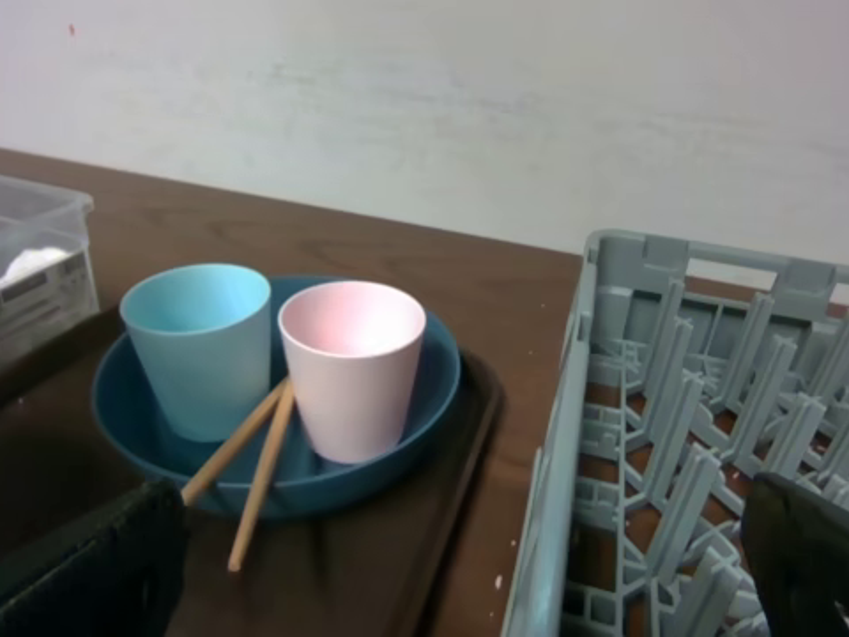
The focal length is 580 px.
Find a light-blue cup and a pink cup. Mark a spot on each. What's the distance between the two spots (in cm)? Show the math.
Light-blue cup: at (195, 310), depth ≈ 33.2 cm
Pink cup: at (352, 321), depth ≈ 32.7 cm
Offset across the image ≈ 9.3 cm
Depth offset = 33.2 − 32.7 = 0.5 cm
Distance = √(offset across the image² + depth offset²) = √(9.3² + 0.5²) = 9.3 cm
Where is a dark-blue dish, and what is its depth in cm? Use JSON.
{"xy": [317, 485], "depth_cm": 26.6}
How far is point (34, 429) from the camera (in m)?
0.332
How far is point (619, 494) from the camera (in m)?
0.298
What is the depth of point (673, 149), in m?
0.528
